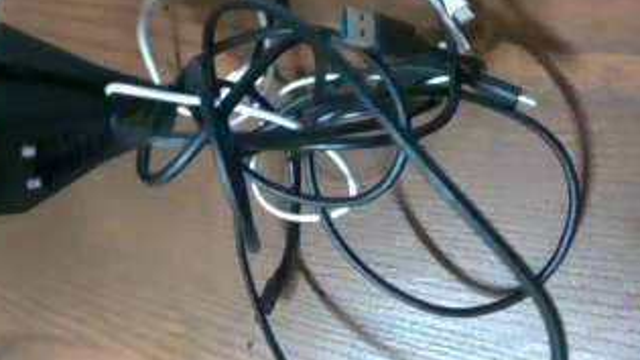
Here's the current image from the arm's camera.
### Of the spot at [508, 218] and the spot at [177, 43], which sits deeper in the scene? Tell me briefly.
Farther: the spot at [177, 43]

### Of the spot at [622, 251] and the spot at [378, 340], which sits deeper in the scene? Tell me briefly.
Farther: the spot at [378, 340]

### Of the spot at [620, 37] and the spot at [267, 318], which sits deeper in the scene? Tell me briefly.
Farther: the spot at [267, 318]

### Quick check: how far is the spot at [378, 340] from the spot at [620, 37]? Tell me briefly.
Approximately 0.183 meters.

